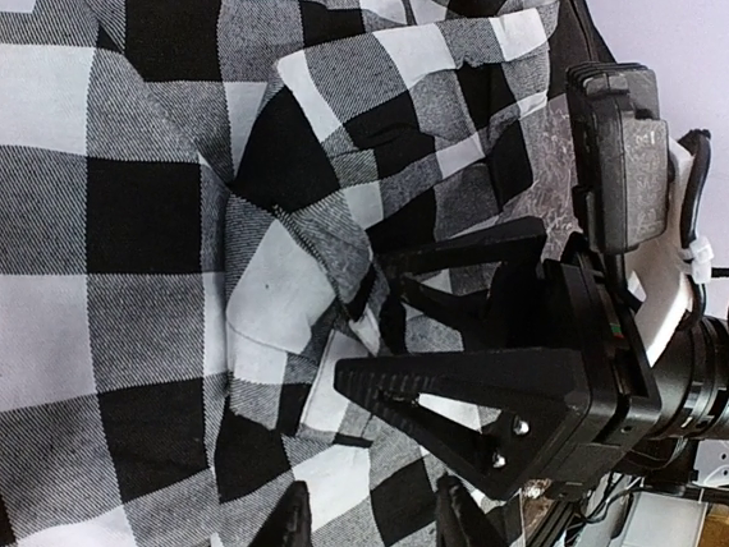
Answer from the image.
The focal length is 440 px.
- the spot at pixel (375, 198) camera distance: 18.5 centimeters.
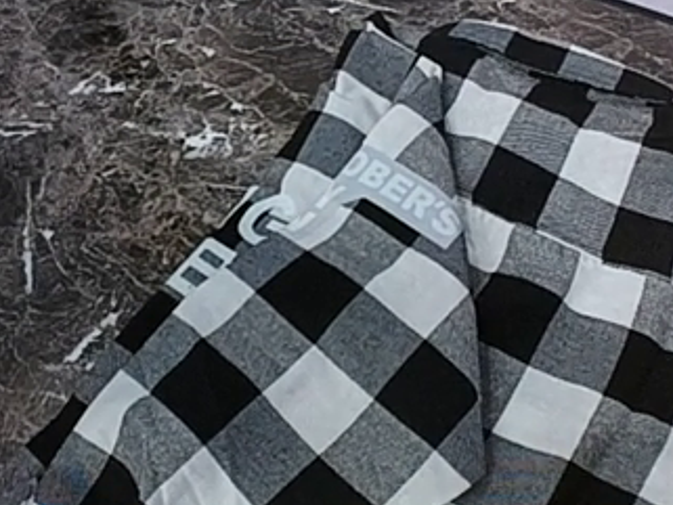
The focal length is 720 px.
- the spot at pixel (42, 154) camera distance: 44.7 centimeters.
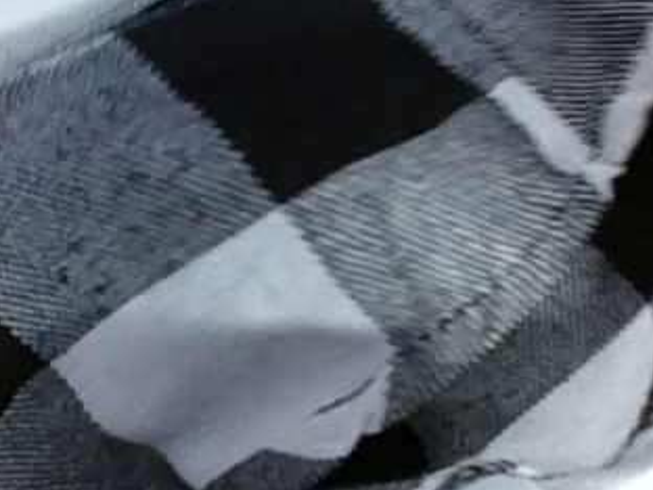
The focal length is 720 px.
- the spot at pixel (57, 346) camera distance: 8.7 centimeters.
